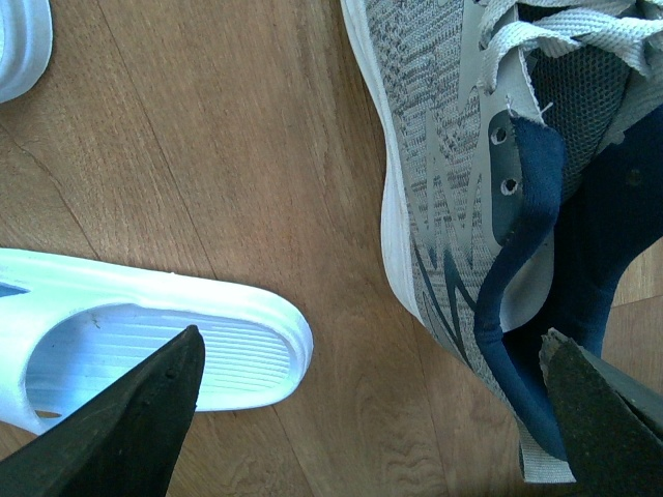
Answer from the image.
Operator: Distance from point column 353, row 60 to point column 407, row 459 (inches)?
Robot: 11.3 inches.
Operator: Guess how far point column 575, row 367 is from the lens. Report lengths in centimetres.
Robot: 8.6 centimetres.
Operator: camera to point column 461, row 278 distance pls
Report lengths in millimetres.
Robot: 150 millimetres.
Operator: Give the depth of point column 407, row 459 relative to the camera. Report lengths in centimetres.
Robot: 32.3 centimetres.
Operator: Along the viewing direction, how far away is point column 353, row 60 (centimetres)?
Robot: 19.6 centimetres.
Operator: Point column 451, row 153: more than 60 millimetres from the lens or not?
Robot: Yes.
